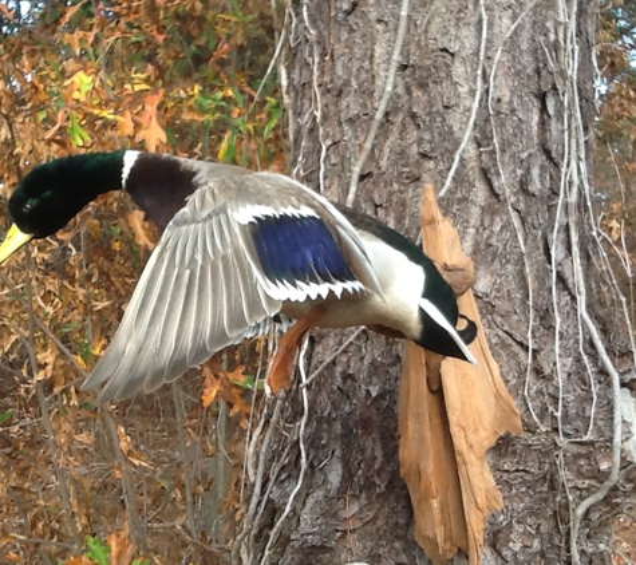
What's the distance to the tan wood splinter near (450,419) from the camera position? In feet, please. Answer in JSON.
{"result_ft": 4.5}
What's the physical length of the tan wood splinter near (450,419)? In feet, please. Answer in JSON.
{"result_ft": 1.4}
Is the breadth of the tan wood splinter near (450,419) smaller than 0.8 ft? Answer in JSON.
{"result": true}
